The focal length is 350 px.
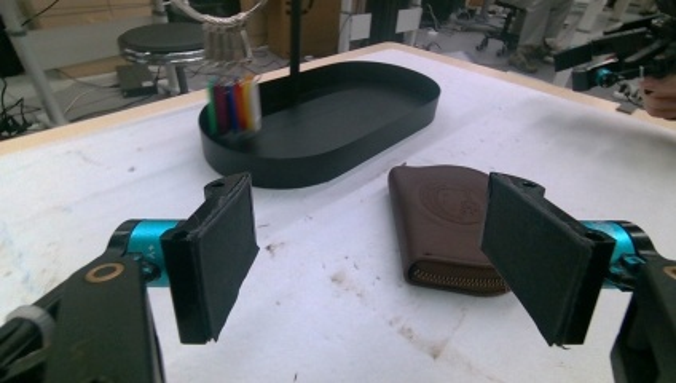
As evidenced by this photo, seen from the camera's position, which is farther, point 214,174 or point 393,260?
point 214,174

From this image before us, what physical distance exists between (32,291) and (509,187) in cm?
24.9

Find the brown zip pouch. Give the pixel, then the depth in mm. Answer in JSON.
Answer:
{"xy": [447, 219], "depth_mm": 226}

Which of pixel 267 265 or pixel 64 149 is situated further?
pixel 64 149

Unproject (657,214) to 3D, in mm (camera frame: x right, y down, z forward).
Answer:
(272, 20, 292)

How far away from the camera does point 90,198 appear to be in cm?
26.1

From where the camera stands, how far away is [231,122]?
1.052ft

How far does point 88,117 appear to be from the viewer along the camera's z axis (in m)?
1.665

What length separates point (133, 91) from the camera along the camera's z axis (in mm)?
1882

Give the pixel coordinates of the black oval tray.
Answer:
[351, 139]

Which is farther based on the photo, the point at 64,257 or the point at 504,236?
the point at 64,257

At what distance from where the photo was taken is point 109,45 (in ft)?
5.008

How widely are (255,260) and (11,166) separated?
9.34 inches

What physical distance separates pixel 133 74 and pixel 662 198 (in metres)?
2.336

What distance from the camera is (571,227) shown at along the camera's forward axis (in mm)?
74

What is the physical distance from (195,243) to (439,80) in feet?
1.718

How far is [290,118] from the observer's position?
1.270 feet

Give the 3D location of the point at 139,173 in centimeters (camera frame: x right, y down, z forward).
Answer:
(-16.8, -1.5, 29.2)

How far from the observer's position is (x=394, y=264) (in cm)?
23.0
